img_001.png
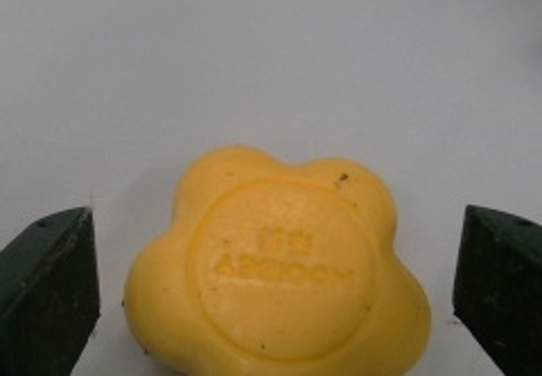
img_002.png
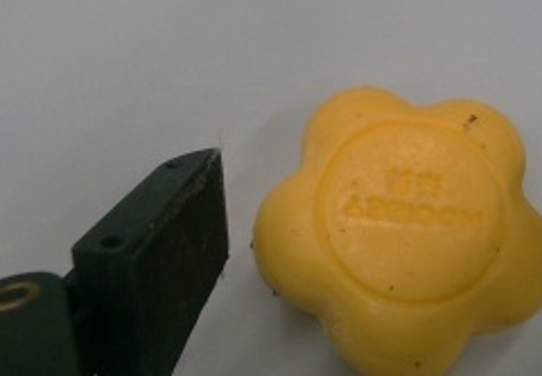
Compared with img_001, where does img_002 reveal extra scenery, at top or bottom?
Bottom.
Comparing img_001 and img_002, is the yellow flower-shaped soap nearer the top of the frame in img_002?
Yes.
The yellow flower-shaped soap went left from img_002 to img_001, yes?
Yes.
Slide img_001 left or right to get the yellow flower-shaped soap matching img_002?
Right.
